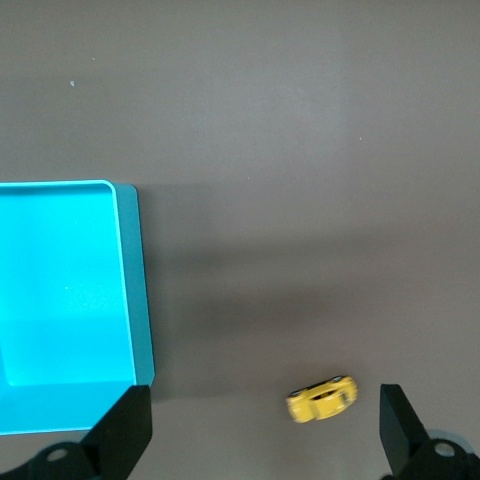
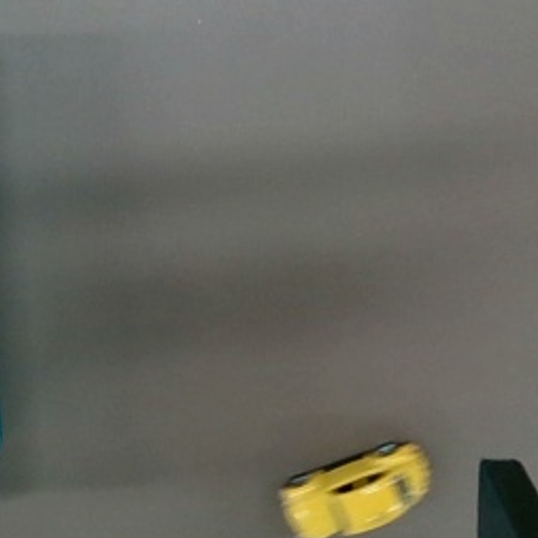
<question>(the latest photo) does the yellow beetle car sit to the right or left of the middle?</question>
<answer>right</answer>
